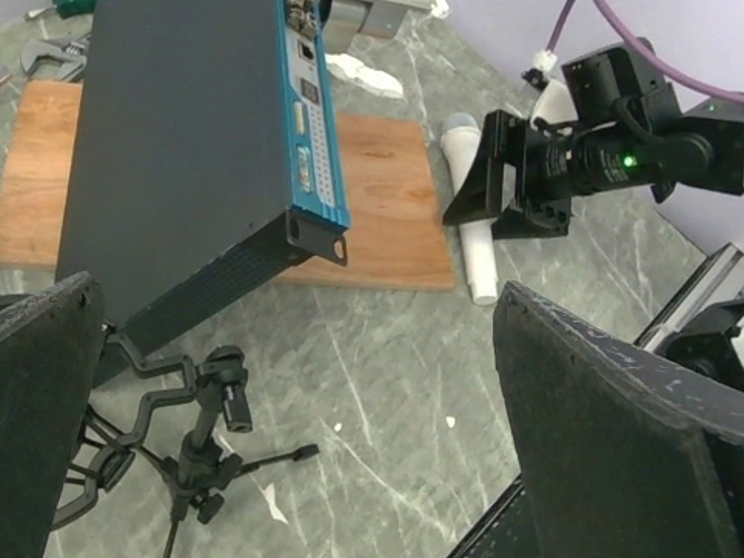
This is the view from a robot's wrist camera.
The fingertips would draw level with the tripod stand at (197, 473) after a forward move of 5 centimetres.
